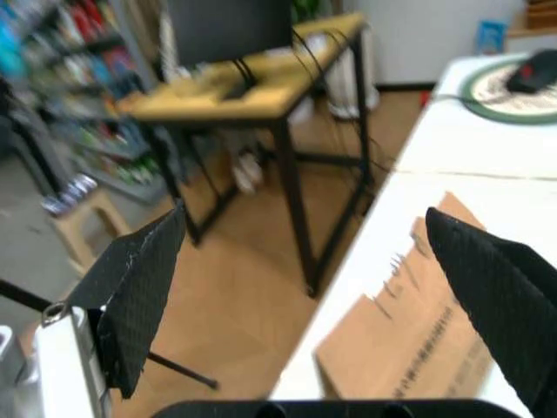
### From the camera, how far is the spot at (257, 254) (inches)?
About 64.5 in

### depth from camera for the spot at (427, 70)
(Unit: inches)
About 86.7 in

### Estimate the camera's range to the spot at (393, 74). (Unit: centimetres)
About 237.9 cm

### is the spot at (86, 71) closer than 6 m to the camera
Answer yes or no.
Yes

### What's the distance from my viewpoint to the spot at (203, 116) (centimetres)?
About 113.4 cm

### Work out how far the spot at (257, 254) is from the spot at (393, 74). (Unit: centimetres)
About 169.8 cm

